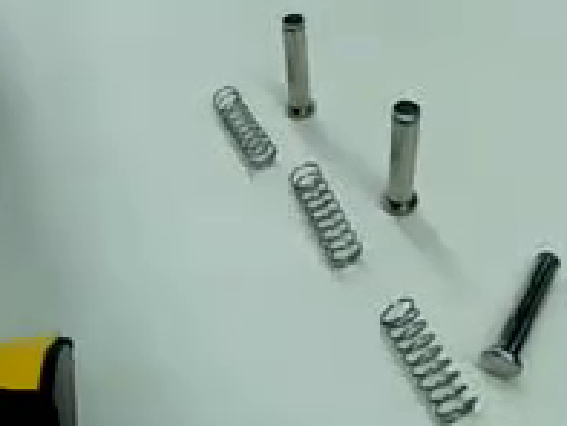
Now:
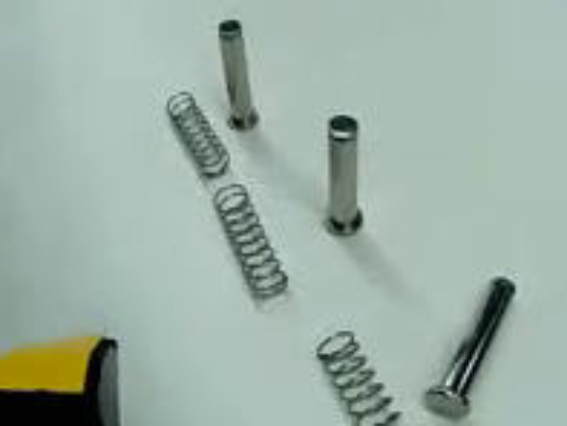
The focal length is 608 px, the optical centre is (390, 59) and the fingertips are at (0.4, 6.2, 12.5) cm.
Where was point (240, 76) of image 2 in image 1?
[300, 67]
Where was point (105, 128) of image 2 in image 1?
[154, 120]
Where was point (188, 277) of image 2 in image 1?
[242, 259]
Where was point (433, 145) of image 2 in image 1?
[479, 134]
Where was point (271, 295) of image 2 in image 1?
[347, 264]
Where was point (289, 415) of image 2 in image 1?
[350, 381]
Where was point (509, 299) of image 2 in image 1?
[554, 272]
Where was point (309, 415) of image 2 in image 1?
[370, 379]
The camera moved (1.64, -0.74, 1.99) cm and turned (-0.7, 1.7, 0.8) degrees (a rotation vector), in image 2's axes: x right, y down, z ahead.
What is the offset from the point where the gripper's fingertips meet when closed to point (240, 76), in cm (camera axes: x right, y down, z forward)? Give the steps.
In image 1: (300, 67)
Lens distortion: small
Corrected for the turn = (300, 67) rotated by (0.7, -1.7, -0.8) degrees = (282, 61)
Disparity in x = 282 - 240 = 42 px
Pixels from centre = 282 - 390 = -108 px
Depth = (focal length * move right - pixels from centre * move ahead) / disparity = (608 * 1.64 - (-108) * 1.99) / 42 = (997.12 - (-214.92)) / 42 = 1212.04 / 42 = 28.9 cm
Right of the camera = (x - centre x) * depth / focal length = (240 - 390) * 28.9 / 608 = -7.1 cm
Down from the camera = (y - centre y) * depth / focal length = (76 - 59) * 28.9 / 608 = 0.8 cm
From the fingertips = (right, down, depth) - fingertips = (-7.1, 0.8, 28.9) - (0.4, 6.2, 12.5) = (-7.5, -5.4, 16.4) cm
Between the fingers? no
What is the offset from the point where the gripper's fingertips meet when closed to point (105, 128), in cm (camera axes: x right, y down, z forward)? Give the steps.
In image 1: (154, 120)
Lens distortion: too large to triangulate
Estimated depth ≈ 29.1 cm
Right of the camera ≈ -14.9 cm
Down from the camera ≈ 3.6 cm
From the fingertips = (right, down, depth) - fingertips = (-14.9, 3.6, 29.1) - (0.4, 6.2, 12.5) = (-15.3, -2.6, 16.6) cm
Between the fingers? no
